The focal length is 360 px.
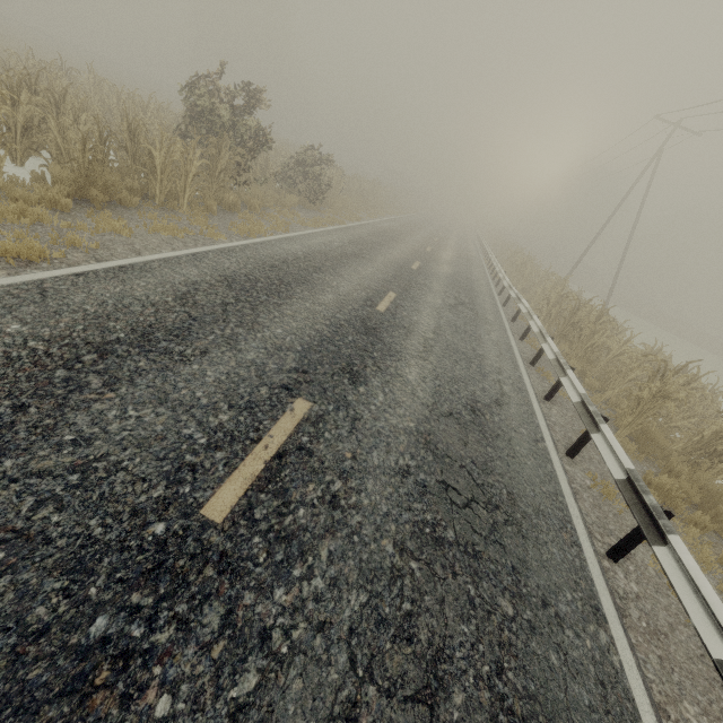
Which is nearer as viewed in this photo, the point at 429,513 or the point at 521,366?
the point at 429,513

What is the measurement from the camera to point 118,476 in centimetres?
260

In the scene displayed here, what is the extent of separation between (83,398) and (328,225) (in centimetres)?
1343

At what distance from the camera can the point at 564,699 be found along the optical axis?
258 centimetres

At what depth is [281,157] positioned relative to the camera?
20.8 metres

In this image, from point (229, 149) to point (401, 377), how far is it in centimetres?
1049

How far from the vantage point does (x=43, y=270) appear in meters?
4.73

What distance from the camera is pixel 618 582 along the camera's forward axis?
4.06 metres

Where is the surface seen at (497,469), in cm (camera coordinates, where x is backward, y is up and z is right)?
(-463, -138, 174)

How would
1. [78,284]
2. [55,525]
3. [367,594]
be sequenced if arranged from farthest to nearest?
[78,284], [367,594], [55,525]

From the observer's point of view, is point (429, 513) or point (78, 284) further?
point (78, 284)

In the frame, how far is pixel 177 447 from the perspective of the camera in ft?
9.81

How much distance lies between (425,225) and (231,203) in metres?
22.5

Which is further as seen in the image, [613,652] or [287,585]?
[613,652]

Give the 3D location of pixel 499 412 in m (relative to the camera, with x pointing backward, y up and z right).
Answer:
(-6.05, -0.86, 2.32)

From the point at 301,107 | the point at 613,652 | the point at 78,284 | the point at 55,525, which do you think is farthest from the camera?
the point at 301,107

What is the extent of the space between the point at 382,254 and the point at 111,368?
425 inches

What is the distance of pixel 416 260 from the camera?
14.6 m

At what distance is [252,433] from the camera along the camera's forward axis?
3.44m

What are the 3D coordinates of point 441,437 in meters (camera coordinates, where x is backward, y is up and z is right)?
(-4.67, -0.98, 1.03)
